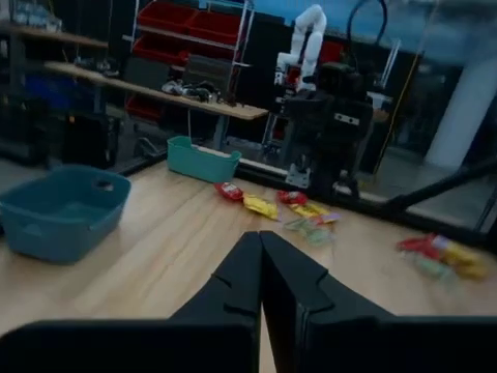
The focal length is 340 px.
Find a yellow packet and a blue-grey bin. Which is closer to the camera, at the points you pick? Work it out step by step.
Yellow packet: pixel (257, 203), depth ~ 62.8 cm
Blue-grey bin: pixel (61, 210), depth ~ 45.4 cm
Compare the depths: 45.4 < 62.8
Closer to the camera: blue-grey bin
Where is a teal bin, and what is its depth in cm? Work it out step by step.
Location: (197, 164)
Opposite edges: (168, 151), (234, 169)
Size in pixels = sqrt((234 - 168)**2 + (169 - 151)**2) = 68 px
Real size ~ 14.4 cm
Distance = focal length * real size / size in pixels = 340 * 14.4 / 68 = 72.0 cm
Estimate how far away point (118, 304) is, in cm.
32.5
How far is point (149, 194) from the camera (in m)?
0.59
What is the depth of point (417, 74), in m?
4.02
